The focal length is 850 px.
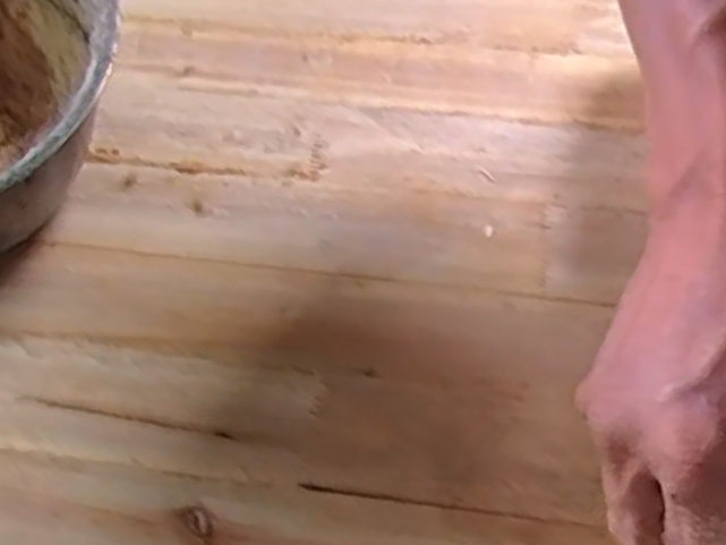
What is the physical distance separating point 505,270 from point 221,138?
0.186 meters

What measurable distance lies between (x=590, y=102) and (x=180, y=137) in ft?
0.811

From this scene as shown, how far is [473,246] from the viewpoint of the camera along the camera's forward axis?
46.1 cm

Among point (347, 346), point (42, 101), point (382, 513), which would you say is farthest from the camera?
point (42, 101)

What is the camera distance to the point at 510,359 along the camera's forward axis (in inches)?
16.58

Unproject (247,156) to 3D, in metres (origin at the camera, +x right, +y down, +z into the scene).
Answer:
(-0.068, -0.067, 0.495)

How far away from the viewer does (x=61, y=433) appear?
0.399 metres

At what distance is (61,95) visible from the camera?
0.473 meters

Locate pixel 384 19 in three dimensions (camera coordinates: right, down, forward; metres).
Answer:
(0.014, -0.164, 0.561)

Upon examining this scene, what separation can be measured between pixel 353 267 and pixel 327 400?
0.078 metres

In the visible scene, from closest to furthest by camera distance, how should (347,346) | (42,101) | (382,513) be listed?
(382,513) < (347,346) < (42,101)

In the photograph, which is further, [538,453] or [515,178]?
[515,178]

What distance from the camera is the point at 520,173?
48.9cm

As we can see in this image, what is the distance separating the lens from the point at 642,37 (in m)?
0.316

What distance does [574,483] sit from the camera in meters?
0.389

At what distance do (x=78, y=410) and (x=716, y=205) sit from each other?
29.6cm

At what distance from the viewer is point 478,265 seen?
45.5cm

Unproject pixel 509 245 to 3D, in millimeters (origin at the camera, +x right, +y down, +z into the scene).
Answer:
(78, -14, 463)

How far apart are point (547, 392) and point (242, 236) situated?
0.594 ft

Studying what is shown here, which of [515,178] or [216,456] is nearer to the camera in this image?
[216,456]

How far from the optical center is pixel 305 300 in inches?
17.32

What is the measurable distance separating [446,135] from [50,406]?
267 millimetres

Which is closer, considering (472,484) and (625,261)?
(472,484)
